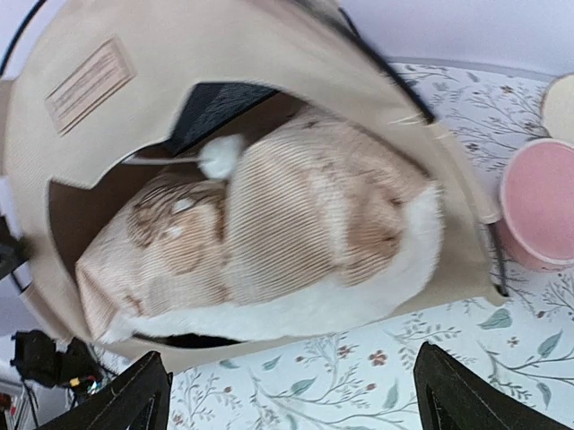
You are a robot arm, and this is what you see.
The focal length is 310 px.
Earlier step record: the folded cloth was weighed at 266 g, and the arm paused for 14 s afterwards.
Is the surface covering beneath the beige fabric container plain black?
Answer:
No, it is not.
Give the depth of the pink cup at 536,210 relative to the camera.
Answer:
21.1 centimeters
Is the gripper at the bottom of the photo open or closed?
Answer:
The gripper is open.
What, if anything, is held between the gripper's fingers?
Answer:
Nothing is held between the gripper's fingers.
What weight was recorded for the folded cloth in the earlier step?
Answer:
266 g
